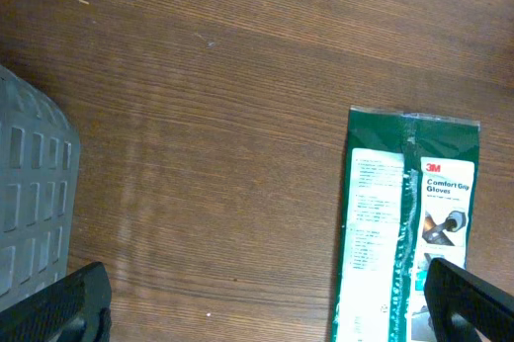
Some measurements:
What would it take, sideways and vertically, for the arm to point at the grey perforated bin at pixel (x=15, y=135), in m? Roughly is fine.
Answer: Left: 0.16 m, up: 0.00 m
In which direction and by how much should the end effector translate sideways to align with the packet at pixel (x=412, y=152), in m? Roughly is fine.
Answer: Right: 0.15 m
